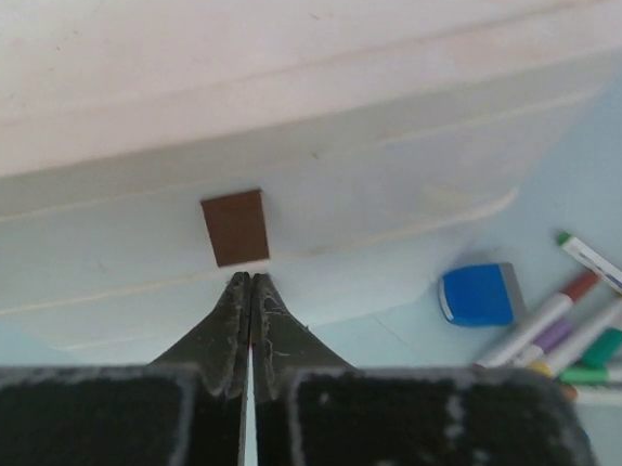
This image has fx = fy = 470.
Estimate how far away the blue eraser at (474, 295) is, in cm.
32.9
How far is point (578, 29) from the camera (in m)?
0.13
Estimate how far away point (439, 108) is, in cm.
13.7
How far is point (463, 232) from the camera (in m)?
0.24
